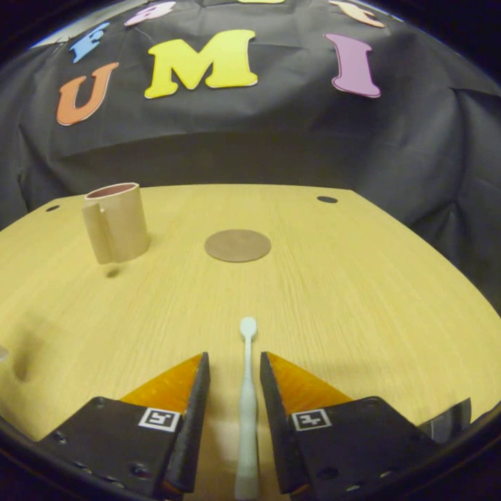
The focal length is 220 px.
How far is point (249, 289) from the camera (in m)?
0.205
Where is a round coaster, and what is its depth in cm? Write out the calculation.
Pixel: (235, 245)
Edge pixels: (204, 245), (271, 245)
Apparent size = 271 - 204 = 67 px
Actual size ~ 8.4 cm
Distance from the camera = focal length * actual size / apparent size = 220 * 8.4 / 67 = 27.6 cm
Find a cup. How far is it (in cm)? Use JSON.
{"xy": [112, 204], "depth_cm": 20.5}
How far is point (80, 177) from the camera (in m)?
0.628
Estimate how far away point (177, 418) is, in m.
0.060
